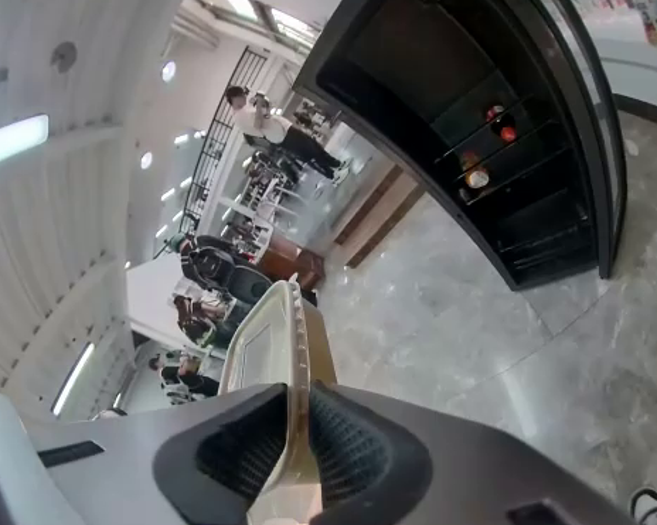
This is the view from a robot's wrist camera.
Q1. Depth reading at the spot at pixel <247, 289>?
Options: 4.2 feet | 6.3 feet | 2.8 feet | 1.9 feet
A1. 6.3 feet

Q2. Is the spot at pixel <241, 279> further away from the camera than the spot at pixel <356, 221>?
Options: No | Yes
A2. No

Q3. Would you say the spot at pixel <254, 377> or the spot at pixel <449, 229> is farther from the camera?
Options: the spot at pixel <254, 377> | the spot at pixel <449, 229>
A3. the spot at pixel <449, 229>

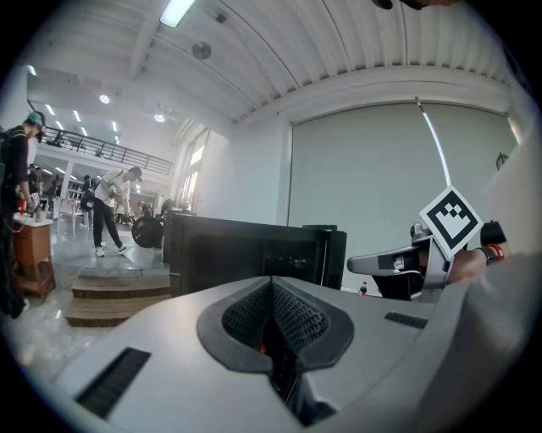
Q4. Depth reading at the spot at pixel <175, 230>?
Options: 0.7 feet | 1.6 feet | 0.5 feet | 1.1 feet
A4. 0.7 feet

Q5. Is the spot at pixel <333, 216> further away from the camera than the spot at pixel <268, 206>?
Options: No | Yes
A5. No

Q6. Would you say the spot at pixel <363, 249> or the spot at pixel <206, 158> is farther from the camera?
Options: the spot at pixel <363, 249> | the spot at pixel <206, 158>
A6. the spot at pixel <206, 158>

